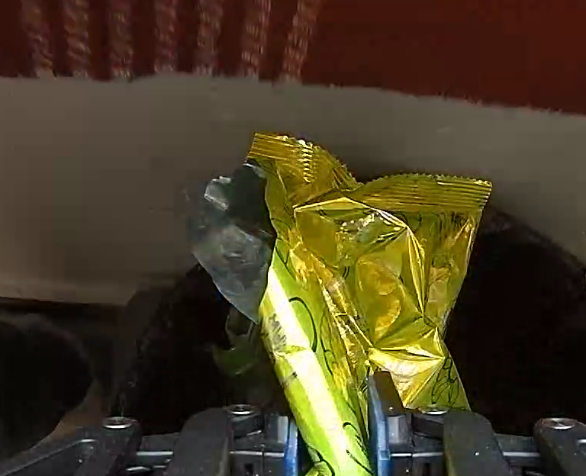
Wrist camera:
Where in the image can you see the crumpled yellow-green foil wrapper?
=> (x=382, y=284)
